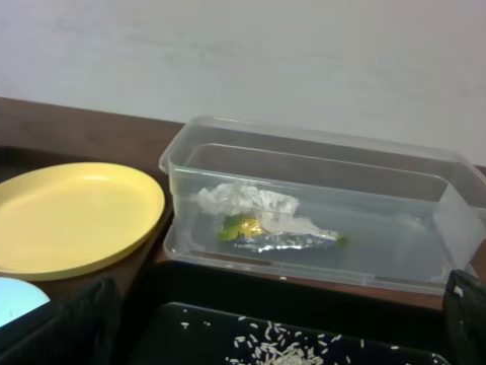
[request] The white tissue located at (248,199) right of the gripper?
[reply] No
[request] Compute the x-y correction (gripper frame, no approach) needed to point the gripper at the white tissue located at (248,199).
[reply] Left 2.6 cm, then down 7.0 cm
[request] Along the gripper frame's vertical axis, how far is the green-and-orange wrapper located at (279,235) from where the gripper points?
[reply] Down 11.6 cm
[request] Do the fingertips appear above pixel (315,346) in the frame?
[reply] Yes
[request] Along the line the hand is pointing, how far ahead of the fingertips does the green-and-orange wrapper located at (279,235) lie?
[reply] 20.6 cm
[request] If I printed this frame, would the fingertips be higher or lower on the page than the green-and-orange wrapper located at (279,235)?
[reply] Lower
